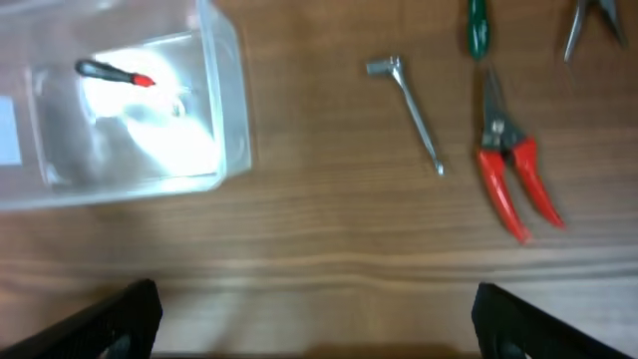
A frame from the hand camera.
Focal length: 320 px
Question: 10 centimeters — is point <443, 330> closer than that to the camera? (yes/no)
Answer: No

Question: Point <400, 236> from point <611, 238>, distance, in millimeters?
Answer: ~196 millimeters

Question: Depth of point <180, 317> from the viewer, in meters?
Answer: ~0.397 meters

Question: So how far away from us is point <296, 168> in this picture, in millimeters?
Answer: ~355 millimeters

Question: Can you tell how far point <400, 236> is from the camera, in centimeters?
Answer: ~34.1 centimeters

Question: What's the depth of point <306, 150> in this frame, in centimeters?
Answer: ~35.2 centimeters

